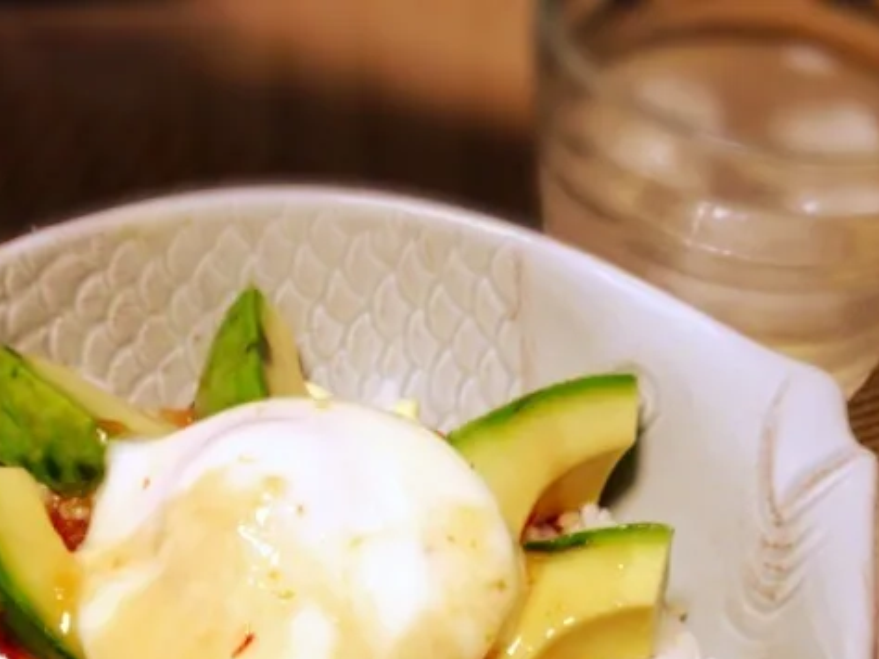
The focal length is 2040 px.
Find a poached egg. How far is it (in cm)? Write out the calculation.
Position in the image: (292, 576)
Edges: (80, 598), (518, 554)
Size in pixels = √((518 − 80)² + (598 − 554)²) = 440 px
Actual size ≈ 6.7 cm
Depth = focal length × actual size / size in pixels = 2040 × 6.7 / 440 = 31.1 cm
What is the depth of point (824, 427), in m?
0.329
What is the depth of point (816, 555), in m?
0.320
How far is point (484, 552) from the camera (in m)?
0.315
